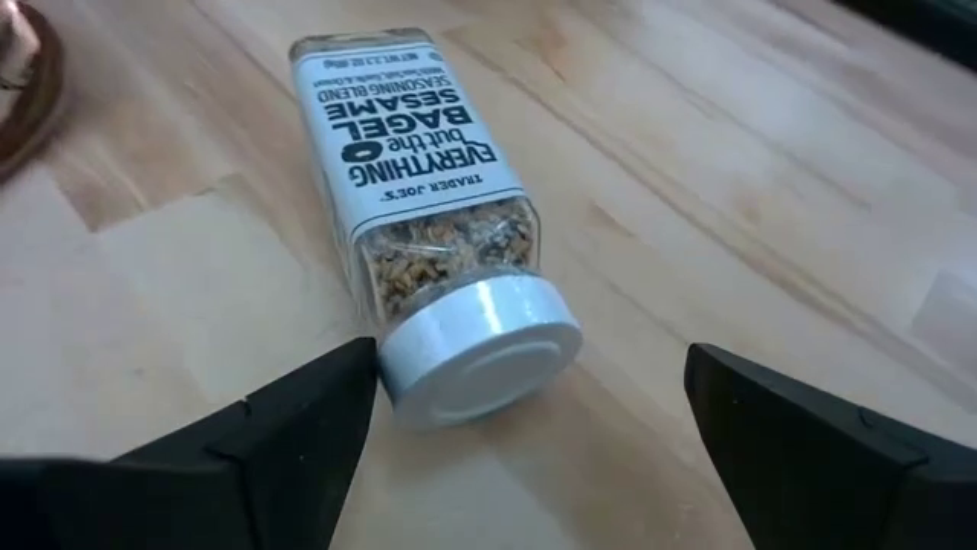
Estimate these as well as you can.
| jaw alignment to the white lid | Left 1.0 centimetres and up 1.1 centimetres. |
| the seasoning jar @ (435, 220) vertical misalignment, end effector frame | Up 3.0 centimetres. |
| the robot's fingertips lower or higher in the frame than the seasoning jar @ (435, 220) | Lower. |
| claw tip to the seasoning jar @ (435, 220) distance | 3.8 centimetres. |
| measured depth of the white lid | 9.4 centimetres. |
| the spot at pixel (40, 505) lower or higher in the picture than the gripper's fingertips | Lower. |
